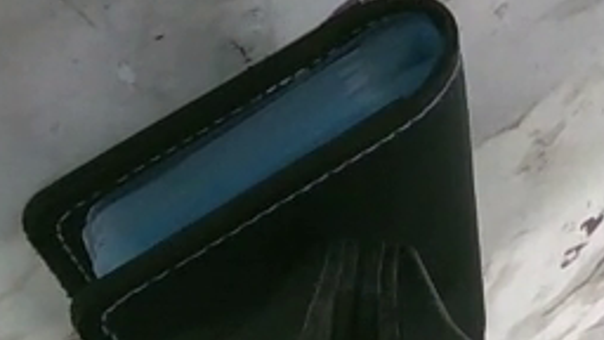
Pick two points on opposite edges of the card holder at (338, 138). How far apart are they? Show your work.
True span ≈ 7.1 cm
Edges: (28, 233), (471, 164)
Apparent span = √((471 − 28)² + (233 − 164)²) = 448 px
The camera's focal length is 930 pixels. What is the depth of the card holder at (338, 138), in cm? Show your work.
Depth = focal length × true span ÷ apparent span = 930 × 7.1 ÷ 448 = 14.7 cm
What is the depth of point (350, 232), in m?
0.15
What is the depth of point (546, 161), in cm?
22.9
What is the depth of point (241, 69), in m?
0.15
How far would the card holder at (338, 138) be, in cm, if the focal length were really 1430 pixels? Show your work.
Depth = focal length × true span ÷ apparent span = 1430 × 7.1 ÷ 448 = 22.7 cm
